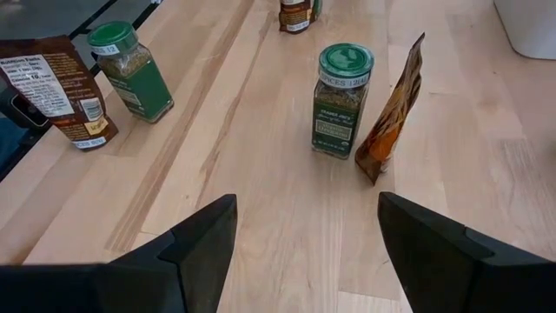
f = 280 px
> At what distance from the camera does the spot at (164,89) appear? (Unit: inches)
~13.2 in
> Which of the two, the spot at (215,270) or the spot at (104,220), is further from the camera?
The spot at (104,220)
> The spot at (342,143) is how far from the spot at (71,252)? (Unit: inches)
~10.7 in
> Tell me the distance from the camera to the spot at (71,252). (Unit: inches)
~10.0 in
> Tell me the distance from the camera to the spot at (381,108). (Unit: inches)
~13.3 in
> From the camera, how far is the spot at (333,134)? (Unit: inches)
~10.7 in
> What is the distance between the camera and the spot at (342,143)? (Unit: inches)
~10.9 in
